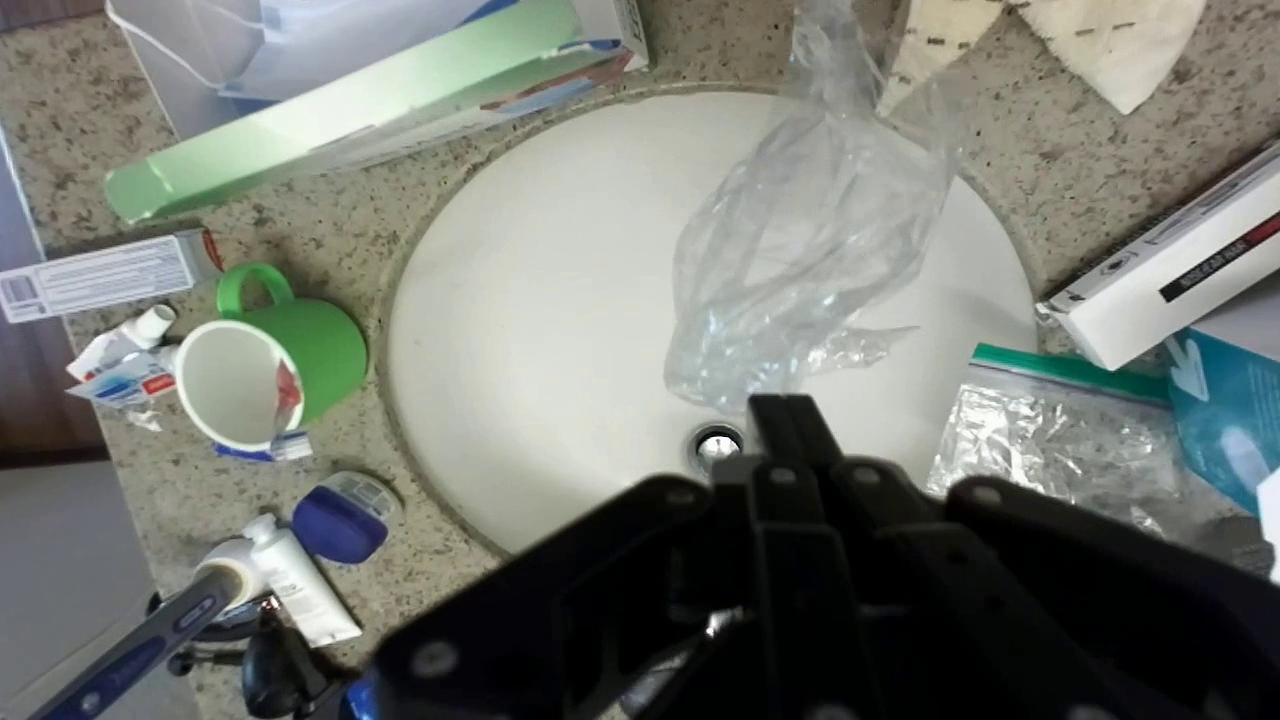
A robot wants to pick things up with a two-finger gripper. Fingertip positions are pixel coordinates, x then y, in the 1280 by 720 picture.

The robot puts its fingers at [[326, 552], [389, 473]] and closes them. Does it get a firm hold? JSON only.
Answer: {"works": true}

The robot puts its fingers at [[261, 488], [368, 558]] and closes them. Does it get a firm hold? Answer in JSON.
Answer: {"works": false, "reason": "slips"}

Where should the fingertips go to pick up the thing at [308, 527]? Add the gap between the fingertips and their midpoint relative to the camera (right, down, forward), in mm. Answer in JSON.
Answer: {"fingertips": [[313, 461], [390, 558]], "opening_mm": 83, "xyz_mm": [-195, 99, 488]}

